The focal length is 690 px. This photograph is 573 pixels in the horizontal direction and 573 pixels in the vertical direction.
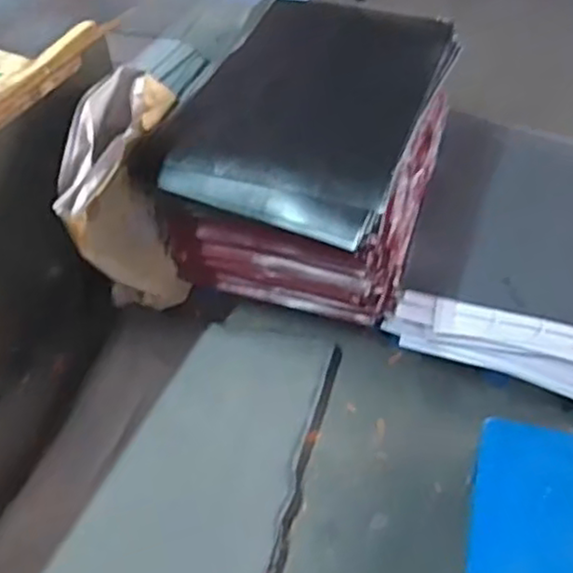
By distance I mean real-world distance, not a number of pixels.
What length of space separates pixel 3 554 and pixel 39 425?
0.439 metres

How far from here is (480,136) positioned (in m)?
2.127

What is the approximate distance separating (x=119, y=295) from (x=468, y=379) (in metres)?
1.011

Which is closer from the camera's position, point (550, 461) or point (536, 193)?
point (550, 461)

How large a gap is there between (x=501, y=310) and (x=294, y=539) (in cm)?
74.3

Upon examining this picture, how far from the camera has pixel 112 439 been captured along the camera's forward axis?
1.806 meters

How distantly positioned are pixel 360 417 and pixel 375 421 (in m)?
0.041

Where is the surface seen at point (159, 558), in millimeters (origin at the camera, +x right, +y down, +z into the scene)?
(-274, 589, 1565)

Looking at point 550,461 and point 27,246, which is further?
point 27,246

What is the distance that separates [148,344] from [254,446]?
524 millimetres

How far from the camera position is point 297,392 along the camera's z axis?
1812 mm

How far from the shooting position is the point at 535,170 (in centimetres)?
192.3

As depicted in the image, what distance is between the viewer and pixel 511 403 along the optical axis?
176.1cm

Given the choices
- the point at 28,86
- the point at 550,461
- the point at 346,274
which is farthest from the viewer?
the point at 346,274

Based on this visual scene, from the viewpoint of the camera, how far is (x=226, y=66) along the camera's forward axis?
5.662ft

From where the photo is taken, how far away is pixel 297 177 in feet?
4.945

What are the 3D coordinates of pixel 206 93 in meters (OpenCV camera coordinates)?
(-0.194, -0.477, 1.671)

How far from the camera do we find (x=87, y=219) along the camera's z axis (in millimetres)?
1659

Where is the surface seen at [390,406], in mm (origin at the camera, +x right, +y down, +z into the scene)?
(276, 312, 1836)

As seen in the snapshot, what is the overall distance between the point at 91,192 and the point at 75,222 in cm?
8.2

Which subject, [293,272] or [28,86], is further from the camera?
[293,272]

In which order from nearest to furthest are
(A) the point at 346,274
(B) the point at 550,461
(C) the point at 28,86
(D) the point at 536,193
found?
(C) the point at 28,86
(B) the point at 550,461
(A) the point at 346,274
(D) the point at 536,193

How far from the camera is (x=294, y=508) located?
5.386 feet
